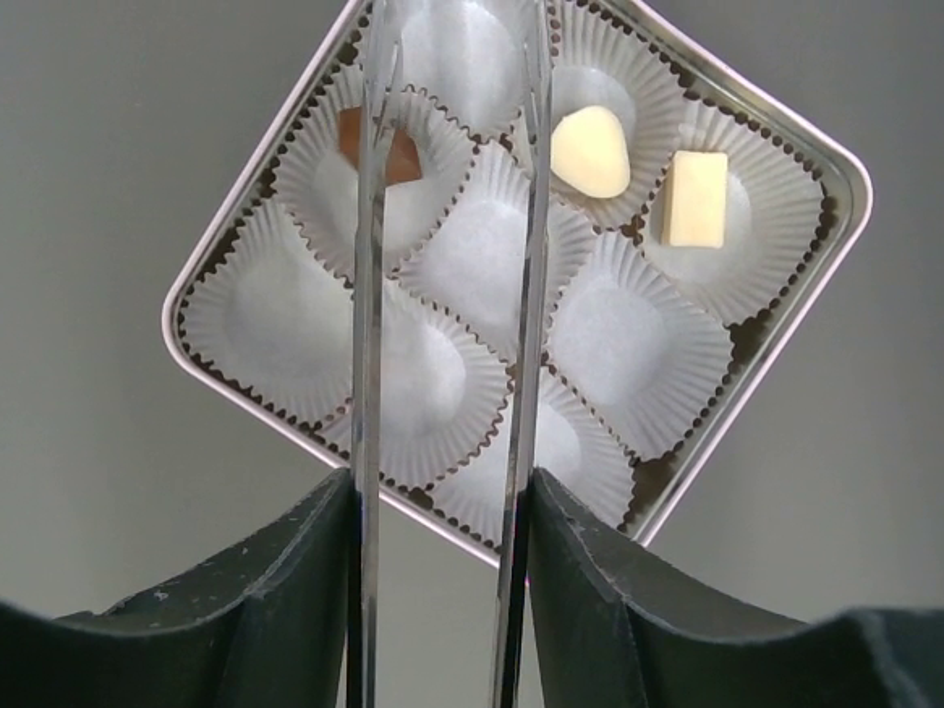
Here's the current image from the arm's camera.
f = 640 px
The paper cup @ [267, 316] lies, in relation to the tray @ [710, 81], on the left side of it in the image.
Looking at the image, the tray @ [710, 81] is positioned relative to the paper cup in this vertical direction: up.
